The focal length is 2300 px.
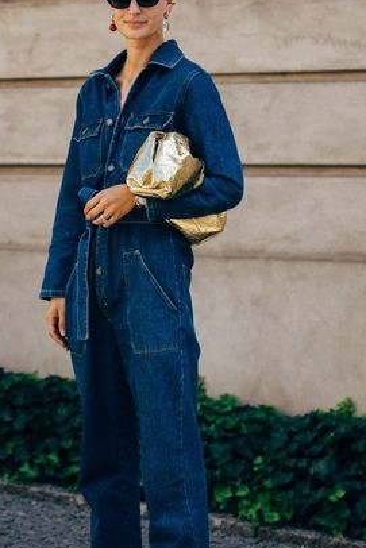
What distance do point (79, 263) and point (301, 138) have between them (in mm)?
3450

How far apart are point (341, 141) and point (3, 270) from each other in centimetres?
212

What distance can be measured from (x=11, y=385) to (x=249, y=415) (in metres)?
1.39

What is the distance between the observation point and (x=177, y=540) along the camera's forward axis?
6.70m

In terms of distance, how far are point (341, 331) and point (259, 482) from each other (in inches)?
31.6

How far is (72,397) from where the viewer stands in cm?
1067

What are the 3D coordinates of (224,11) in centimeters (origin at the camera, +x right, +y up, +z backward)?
(19, 119, -1044)

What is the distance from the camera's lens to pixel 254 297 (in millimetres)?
10337

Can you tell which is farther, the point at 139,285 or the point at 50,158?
the point at 50,158

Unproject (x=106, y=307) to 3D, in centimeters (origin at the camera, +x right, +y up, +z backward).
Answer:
(-23, -10, -683)

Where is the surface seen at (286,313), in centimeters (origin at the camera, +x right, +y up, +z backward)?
(46, -18, -1021)

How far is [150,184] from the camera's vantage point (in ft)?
21.5

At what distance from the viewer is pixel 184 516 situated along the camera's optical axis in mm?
6714

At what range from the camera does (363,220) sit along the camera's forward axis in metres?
9.96

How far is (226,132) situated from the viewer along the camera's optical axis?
6.79 m

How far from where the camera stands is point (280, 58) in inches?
404

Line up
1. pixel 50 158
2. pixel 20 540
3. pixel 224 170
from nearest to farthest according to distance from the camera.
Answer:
1. pixel 224 170
2. pixel 20 540
3. pixel 50 158

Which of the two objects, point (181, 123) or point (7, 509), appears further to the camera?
point (7, 509)

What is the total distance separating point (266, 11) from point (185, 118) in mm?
3613

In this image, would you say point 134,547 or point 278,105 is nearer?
point 134,547

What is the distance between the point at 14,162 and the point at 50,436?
150 cm

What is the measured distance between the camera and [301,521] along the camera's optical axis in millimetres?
9459

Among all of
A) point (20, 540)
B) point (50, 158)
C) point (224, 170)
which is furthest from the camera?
point (50, 158)
